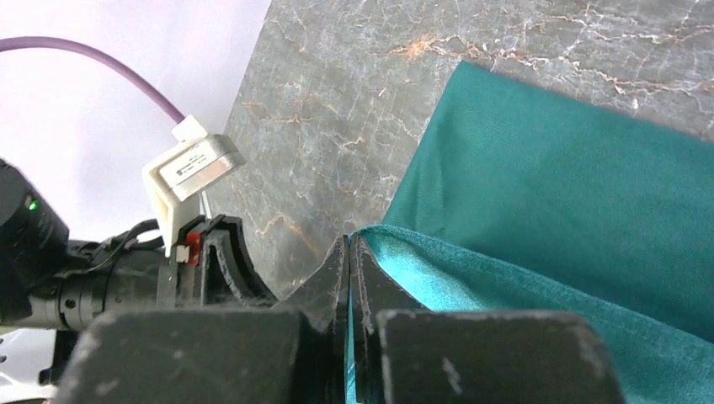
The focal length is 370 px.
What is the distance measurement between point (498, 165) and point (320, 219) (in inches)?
6.22

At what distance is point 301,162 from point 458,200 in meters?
0.18

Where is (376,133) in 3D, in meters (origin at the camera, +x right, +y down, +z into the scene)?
(0.015, -0.048, 0.252)

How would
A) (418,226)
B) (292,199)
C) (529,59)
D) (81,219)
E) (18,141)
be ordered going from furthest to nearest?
1. (81,219)
2. (18,141)
3. (292,199)
4. (418,226)
5. (529,59)

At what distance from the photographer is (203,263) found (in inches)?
8.41

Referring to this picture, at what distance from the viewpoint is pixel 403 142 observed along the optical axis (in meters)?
0.23

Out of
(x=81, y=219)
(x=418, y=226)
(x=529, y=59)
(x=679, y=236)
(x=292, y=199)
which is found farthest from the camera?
(x=81, y=219)

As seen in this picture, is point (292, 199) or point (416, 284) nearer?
point (416, 284)

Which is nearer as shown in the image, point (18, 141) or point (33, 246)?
point (33, 246)

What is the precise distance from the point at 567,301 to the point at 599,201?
0.04 metres

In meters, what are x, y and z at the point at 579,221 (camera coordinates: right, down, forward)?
(0.089, 0.007, 0.144)

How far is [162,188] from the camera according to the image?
0.657 feet

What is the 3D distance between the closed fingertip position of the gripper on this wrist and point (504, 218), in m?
0.07

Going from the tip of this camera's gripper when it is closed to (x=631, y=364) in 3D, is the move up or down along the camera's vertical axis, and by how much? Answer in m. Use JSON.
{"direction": "down", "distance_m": 0.038}

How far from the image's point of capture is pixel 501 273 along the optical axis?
15.5 centimetres

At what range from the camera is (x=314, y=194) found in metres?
0.31

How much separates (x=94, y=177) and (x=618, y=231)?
2.176 feet

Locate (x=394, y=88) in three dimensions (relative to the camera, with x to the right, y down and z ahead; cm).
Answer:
(2.6, -7.6, 24.2)

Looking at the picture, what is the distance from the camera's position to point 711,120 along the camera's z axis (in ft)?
0.39

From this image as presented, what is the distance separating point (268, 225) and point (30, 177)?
0.41 m

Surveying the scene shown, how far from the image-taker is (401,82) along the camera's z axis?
238 millimetres

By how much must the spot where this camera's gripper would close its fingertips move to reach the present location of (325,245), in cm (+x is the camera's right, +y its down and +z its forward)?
(-2.2, 1.6, 13.8)

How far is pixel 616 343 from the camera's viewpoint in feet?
0.41

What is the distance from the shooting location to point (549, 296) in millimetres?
142

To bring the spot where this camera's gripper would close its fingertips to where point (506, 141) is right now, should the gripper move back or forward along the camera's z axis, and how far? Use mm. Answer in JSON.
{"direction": "forward", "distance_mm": 23}

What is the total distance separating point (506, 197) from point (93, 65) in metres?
0.53

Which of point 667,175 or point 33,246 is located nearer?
point 667,175
